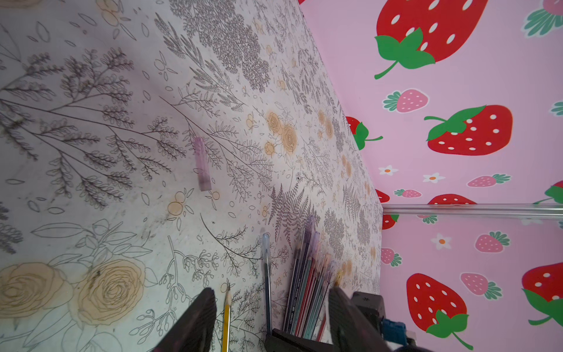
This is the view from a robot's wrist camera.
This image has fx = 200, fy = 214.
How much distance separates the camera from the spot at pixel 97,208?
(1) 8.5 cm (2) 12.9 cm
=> 2
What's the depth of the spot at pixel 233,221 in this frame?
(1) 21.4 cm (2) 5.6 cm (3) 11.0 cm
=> 1
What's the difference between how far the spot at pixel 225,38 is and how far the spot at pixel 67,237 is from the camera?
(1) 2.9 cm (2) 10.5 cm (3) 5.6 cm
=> 2
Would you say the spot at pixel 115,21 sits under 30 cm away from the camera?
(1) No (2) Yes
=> 2
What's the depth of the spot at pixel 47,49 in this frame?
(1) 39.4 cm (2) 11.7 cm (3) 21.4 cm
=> 2
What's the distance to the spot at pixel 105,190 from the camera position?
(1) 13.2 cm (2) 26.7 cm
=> 1
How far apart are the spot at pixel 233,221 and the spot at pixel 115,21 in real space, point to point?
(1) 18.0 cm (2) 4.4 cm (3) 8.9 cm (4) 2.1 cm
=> 1
